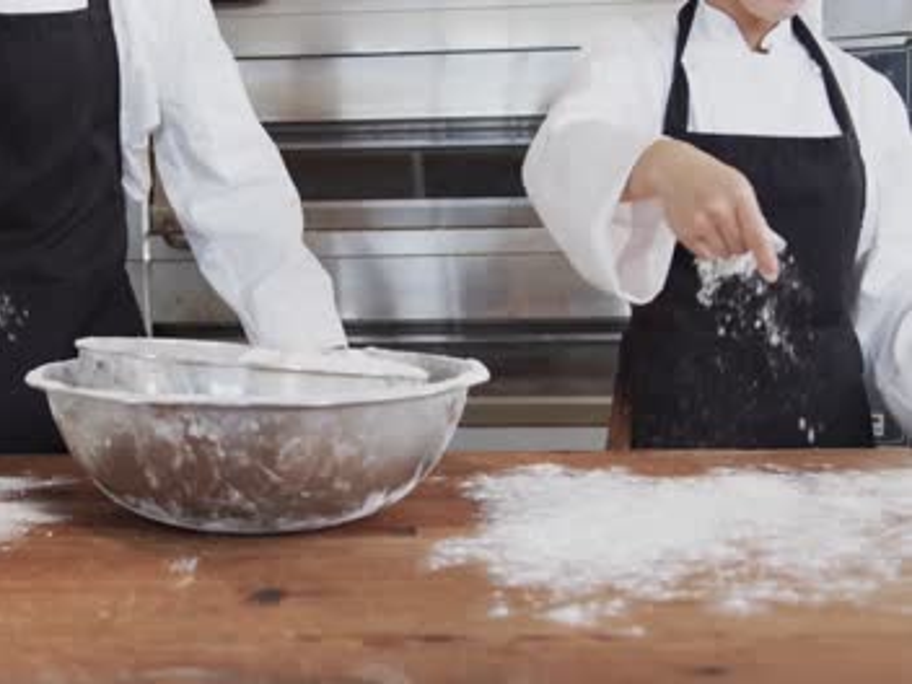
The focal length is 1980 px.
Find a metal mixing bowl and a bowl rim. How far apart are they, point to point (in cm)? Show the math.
Metal mixing bowl: pixel (252, 433), depth ~ 156.0 cm
Bowl rim: pixel (200, 400), depth ~ 155.4 cm
Difference in the image plane ~ 4.9 cm
Depth difference = 156.0 - 155.4 = 0.6 cm
Total distance = sqrt(difference in the image plane**2 + depth difference**2) = sqrt(4.9**2 + 0.6**2) = 4.9 cm
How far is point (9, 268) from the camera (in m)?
2.214
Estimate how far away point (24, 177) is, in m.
2.214
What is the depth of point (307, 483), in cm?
159.8
